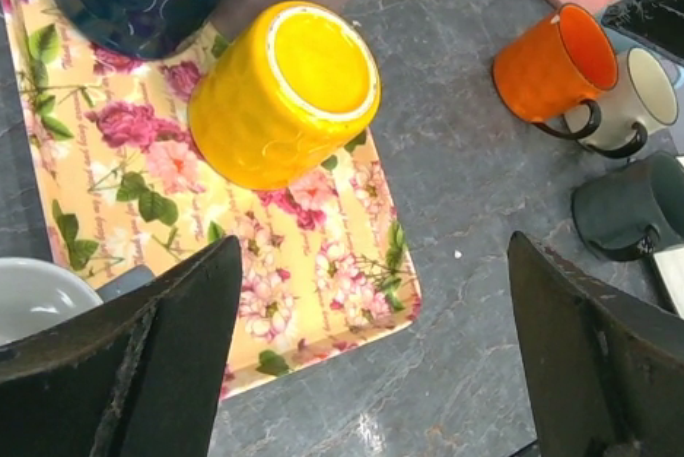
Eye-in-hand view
is the robot's hand on the left or right of the orange mug at (556, 67) in this shot?
A) left
B) right
A
Please identify whether the dark green mug at (638, 212) or the yellow mug at (290, 89) is farther from the gripper's fingertips.
A) the dark green mug
B) the yellow mug
A
If the yellow mug at (290, 89) stays put, does the orange mug at (556, 67) need a nudge closer to the camera or farther from the camera to meet it?
A) closer
B) farther
A
If the dark green mug at (638, 212) were slid to the orange mug at (556, 67), which way would it move in the image, down or up?
A) down
B) up
B
